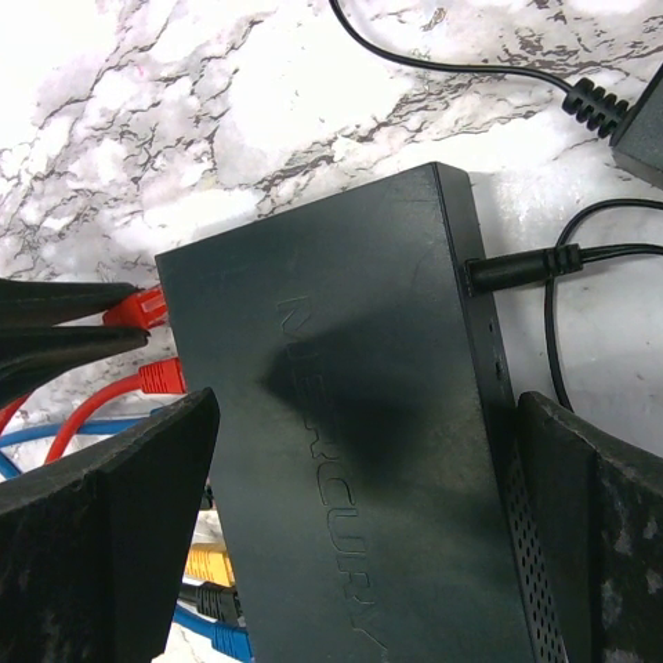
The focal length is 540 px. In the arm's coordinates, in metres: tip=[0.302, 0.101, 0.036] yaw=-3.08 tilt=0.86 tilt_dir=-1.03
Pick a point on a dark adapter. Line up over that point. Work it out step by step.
Dark adapter: at (328, 318)
Spot straight below the gripper: (364, 406)
Error right in the image: about -0.009 m
Error up in the image: about 0.025 m
Image right, in the arm's axes = (cos(yaw), sin(yaw)) = (cos(-3.08), sin(-3.08)) = (-0.998, -0.062)
Image up, in the arm's axes = (-sin(yaw), cos(yaw)) = (0.062, -0.998)
Move = error right * image right + error up * image up = -0.009 * (-0.998, -0.062) + 0.025 * (0.062, -0.998) = (0.011, -0.024) m
Target = tip + move = (0.302, 0.101) + (0.011, -0.024) = (0.313, 0.077) m
Length of the move = sqrt(0.011^2 + (-0.024)^2) = 0.026 m
Lined up to begin with (within 0.02 m)? 0.026 >= 0.02, so no
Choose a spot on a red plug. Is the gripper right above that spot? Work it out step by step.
Red plug: at (142, 310)
Spot straight below the gripper: (364, 406)
Error right in the image: about -0.090 m
Error up in the image: about 0.025 m
Image right, in the arm's axes = (cos(yaw), sin(yaw)) = (cos(-3.08), sin(-3.08)) = (-0.998, -0.062)
Image up, in the arm's axes = (-sin(yaw), cos(yaw)) = (0.062, -0.998)
Move = error right * image right + error up * image up = -0.090 * (-0.998, -0.062) + 0.025 * (0.062, -0.998) = (0.091, -0.019) m
Target = tip + move = (0.302, 0.101) + (0.091, -0.019) = (0.393, 0.082) m
Length of the move = sqrt(0.091^2 + (-0.019)^2) = 0.093 m
Lined up (within 0.02 m)? 0.093 >= 0.02, so no
